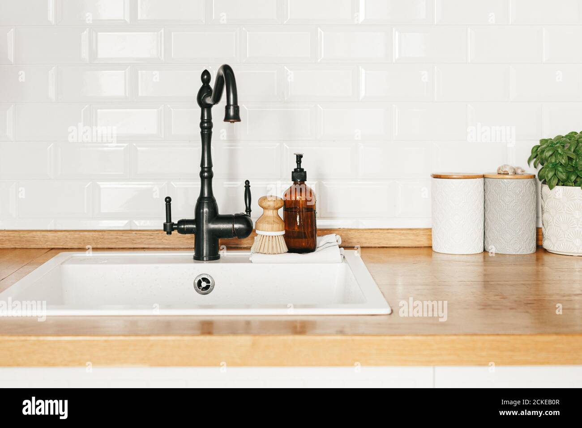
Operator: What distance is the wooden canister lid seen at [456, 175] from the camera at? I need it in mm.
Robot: 1749 millimetres
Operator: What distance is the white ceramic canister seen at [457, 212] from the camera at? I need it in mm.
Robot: 1756 millimetres
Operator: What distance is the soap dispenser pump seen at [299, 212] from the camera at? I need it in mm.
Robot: 1696 millimetres
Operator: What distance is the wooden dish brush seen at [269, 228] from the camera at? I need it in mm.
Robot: 1676 millimetres
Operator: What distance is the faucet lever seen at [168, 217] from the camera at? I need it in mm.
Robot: 1696 millimetres
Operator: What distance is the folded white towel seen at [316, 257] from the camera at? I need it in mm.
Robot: 1666 millimetres
